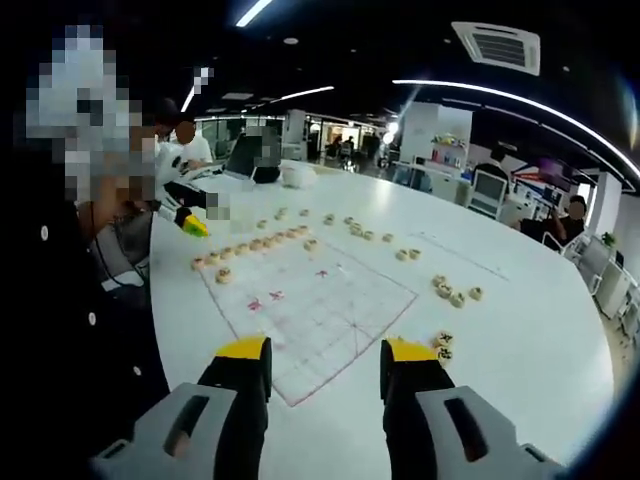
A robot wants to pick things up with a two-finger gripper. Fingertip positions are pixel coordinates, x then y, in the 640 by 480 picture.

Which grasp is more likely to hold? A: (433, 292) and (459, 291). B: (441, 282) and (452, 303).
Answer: A

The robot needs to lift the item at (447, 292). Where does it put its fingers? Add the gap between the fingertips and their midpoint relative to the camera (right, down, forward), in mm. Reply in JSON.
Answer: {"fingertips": [[431, 277], [465, 308]], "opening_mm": 89, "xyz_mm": [203, 85, 303]}

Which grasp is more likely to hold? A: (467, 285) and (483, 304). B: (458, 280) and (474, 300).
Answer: A

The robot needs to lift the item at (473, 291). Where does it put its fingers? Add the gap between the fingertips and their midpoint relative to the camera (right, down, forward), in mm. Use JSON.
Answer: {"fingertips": [[465, 288], [485, 300]], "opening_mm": 45, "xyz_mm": [262, 94, 294]}

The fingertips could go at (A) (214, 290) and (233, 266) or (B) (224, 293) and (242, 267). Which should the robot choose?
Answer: A

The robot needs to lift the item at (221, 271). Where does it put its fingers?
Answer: [[211, 280], [238, 274]]

